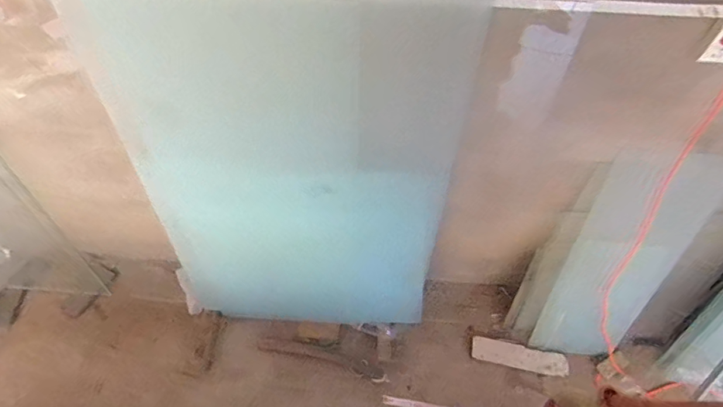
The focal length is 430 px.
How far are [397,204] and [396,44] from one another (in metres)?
0.565

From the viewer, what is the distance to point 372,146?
1167mm

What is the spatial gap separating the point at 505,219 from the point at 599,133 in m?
0.374

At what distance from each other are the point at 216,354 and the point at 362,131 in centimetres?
97.5

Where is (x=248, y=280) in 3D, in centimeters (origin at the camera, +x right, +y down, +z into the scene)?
(-38.8, 26.7, 148.0)

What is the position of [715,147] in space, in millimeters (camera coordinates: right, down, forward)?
(875, -140, 1064)

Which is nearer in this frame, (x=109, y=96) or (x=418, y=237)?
(x=109, y=96)

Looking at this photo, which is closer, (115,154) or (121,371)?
(115,154)

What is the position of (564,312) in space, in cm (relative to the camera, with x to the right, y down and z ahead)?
(71.5, 38.5, 151.5)

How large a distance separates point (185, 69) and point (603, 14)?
0.847 metres

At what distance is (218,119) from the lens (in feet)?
3.479

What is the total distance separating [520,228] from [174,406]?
1.288 metres

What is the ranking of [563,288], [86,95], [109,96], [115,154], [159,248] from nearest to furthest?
[109,96]
[86,95]
[115,154]
[563,288]
[159,248]

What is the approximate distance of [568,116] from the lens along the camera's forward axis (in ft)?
3.454

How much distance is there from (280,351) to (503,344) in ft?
2.682

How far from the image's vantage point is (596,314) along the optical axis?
1.514 m

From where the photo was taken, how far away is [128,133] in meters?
1.017

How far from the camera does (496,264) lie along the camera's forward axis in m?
1.565

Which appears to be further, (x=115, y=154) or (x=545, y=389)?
(x=545, y=389)

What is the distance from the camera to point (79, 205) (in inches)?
54.67

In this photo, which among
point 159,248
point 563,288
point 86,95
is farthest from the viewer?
point 159,248

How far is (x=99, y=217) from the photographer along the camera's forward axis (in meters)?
1.463

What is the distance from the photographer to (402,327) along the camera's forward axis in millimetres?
1580
